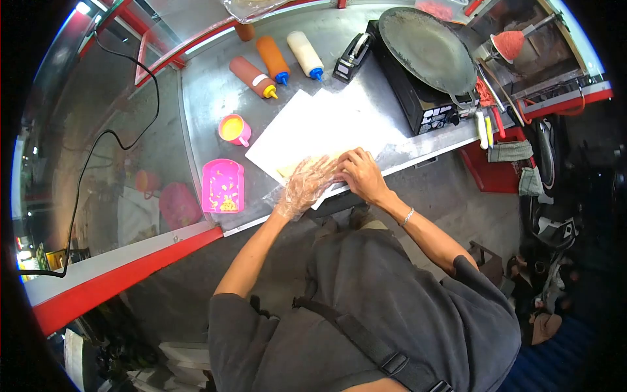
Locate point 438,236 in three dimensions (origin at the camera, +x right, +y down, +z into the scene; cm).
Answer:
(25.7, 8.8, 37.9)

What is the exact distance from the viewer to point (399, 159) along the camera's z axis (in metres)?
0.56

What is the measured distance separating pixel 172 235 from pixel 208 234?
13.2cm

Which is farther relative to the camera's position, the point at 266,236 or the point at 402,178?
the point at 402,178

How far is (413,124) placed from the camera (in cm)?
51.2

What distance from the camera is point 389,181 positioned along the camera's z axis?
151.6 centimetres

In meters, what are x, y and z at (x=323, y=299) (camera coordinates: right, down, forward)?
(0.005, 0.184, 0.326)

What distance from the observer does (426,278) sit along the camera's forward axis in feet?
0.94

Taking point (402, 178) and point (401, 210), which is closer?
point (401, 210)

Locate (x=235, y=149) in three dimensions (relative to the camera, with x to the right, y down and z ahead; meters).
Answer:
(-0.248, -0.136, 0.539)

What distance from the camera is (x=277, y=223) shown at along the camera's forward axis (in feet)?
1.55

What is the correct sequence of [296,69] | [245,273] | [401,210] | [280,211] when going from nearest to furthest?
[245,273], [401,210], [280,211], [296,69]

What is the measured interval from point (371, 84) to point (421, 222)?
0.44 metres

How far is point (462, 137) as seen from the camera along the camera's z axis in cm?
56.8

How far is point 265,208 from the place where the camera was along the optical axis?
0.55 metres

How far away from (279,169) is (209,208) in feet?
0.82

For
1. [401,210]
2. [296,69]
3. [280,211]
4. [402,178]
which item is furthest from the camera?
[402,178]

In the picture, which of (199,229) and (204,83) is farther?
(204,83)

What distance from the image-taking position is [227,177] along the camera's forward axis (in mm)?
547

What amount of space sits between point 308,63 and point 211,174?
0.43 meters

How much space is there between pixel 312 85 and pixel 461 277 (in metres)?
0.61

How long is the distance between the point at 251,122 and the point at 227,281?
44.0 cm

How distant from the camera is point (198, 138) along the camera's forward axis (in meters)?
0.54
